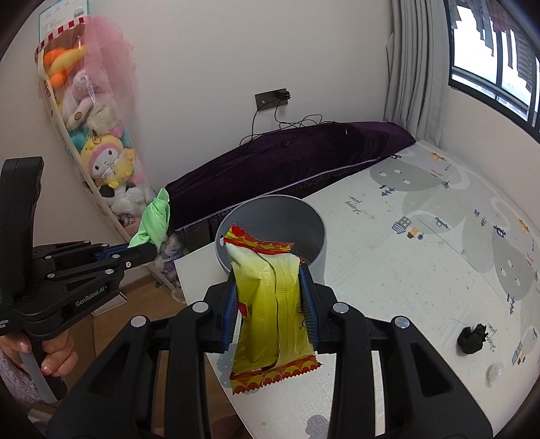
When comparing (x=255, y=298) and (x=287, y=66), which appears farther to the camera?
(x=287, y=66)

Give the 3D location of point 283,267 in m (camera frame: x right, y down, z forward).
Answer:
(0.007, 0.026, 0.106)

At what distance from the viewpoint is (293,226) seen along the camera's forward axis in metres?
0.527

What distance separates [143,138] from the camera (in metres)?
0.726

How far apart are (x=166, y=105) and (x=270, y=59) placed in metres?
0.515

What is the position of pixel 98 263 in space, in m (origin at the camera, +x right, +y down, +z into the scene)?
(-0.128, 0.035, 0.113)

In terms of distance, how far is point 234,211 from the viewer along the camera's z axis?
0.454 m

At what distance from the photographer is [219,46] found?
63.7cm

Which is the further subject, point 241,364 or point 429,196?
point 429,196

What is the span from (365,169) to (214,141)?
76.1 centimetres

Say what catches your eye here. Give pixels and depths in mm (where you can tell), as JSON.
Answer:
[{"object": "yellow snack wrapper", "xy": [270, 297], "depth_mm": 97}, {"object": "clear plastic wad", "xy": [492, 373]}, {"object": "grey bin", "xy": [319, 250]}, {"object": "green cloth", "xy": [154, 220], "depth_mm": 167}]

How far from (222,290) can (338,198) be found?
32.09 inches

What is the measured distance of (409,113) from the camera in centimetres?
108.6

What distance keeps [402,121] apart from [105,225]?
1.977 meters

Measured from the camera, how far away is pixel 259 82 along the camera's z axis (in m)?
0.821

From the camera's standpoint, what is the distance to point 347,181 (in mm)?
914

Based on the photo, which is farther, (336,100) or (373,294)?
(336,100)

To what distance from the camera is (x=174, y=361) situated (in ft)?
0.161
